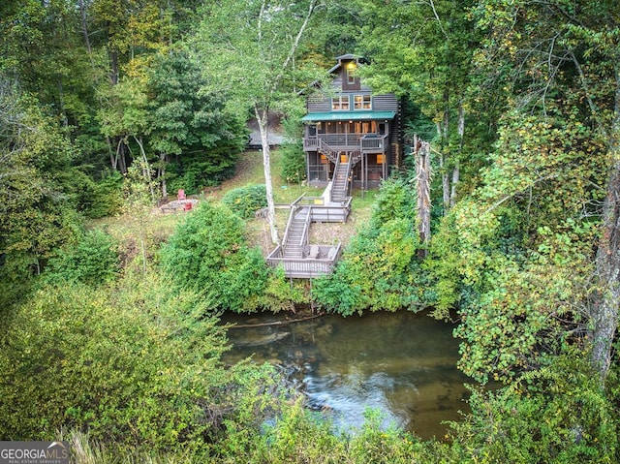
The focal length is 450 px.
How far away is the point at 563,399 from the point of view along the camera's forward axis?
8508 millimetres

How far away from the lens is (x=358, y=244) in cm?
2052

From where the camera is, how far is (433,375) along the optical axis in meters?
15.9

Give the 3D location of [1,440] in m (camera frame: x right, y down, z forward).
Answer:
(-6.05, 4.08, 8.84)

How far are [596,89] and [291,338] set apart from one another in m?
13.8

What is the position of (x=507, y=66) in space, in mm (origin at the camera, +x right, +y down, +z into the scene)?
(5390, -4529, 12336)

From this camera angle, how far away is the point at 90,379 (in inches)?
375

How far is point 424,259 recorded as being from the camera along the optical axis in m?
20.4

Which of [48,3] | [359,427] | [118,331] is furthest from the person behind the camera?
[48,3]

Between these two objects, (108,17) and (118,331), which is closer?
(118,331)

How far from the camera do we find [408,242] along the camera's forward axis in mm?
19906

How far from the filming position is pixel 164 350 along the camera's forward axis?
11.0m

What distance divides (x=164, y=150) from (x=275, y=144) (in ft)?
42.2

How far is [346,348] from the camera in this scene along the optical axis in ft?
59.3

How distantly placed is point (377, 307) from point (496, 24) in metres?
12.5

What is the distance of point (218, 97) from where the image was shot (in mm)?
28594

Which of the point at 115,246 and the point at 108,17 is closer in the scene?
the point at 115,246

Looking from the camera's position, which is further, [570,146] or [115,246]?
[115,246]

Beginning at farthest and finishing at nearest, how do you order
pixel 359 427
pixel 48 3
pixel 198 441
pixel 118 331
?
1. pixel 48 3
2. pixel 359 427
3. pixel 118 331
4. pixel 198 441

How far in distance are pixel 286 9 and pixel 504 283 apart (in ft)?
55.8

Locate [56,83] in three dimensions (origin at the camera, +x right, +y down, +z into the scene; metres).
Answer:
(-15.07, -8.82, 26.84)

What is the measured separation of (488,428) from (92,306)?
953 cm

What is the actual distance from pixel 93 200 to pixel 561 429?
25.3 metres
